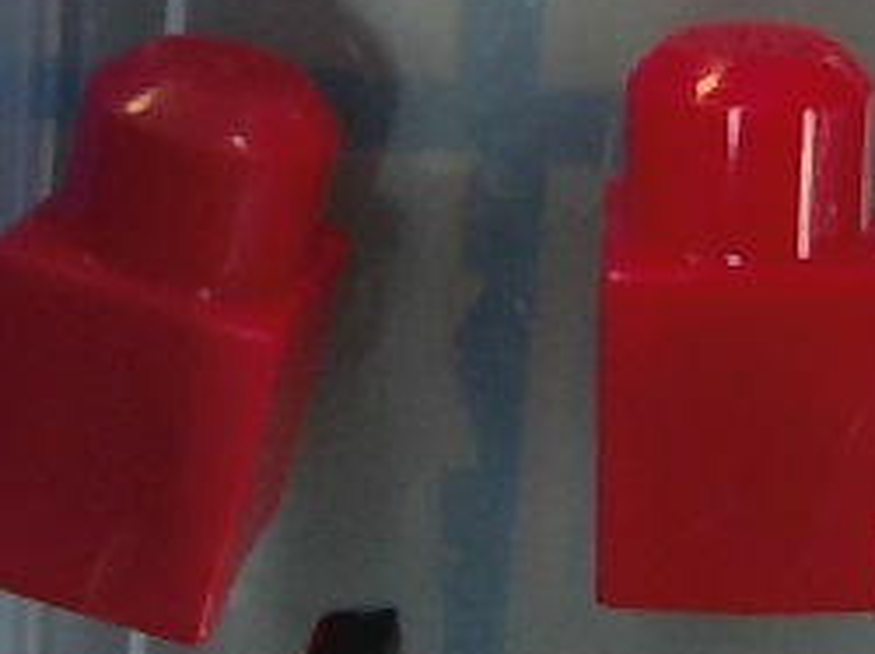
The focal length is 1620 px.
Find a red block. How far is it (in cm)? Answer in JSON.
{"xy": [152, 309], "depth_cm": 15.9}
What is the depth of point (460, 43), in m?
0.190
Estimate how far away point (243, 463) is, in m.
0.163
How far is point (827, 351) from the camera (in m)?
0.160
